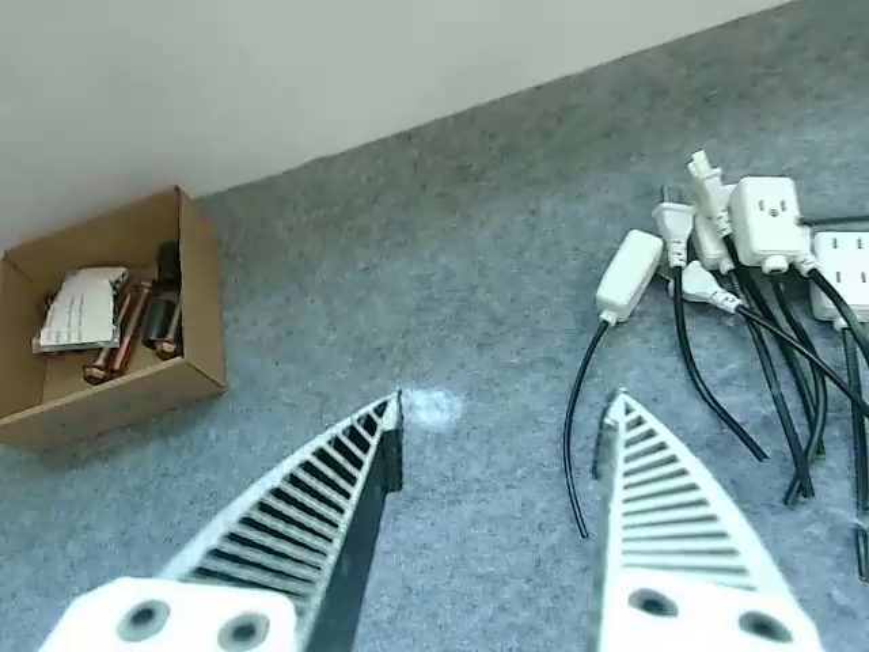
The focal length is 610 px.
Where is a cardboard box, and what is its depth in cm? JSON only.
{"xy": [109, 340], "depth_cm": 46.2}
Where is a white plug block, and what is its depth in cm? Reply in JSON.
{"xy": [627, 279], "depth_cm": 37.7}
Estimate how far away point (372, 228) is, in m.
0.501
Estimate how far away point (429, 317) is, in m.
0.441
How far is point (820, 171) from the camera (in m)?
0.403
